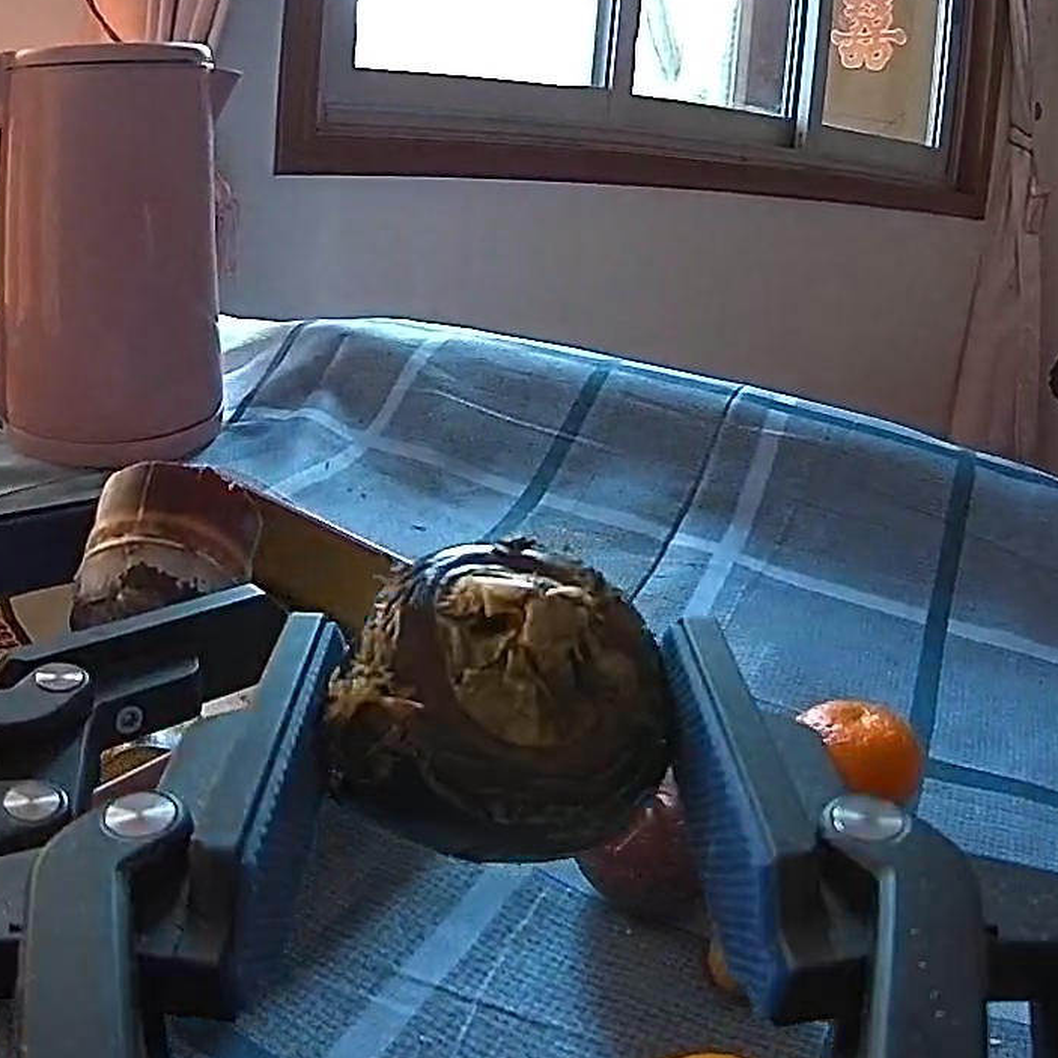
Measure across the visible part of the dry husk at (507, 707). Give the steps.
Physical size ≈ 4.1 cm
Edges: (361, 629), (657, 788)
Size in pixels = √((657 - 361)² + (788 - 629)²) = 336 px
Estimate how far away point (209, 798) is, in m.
0.079
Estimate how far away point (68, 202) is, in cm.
44.7
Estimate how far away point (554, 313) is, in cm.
155.1
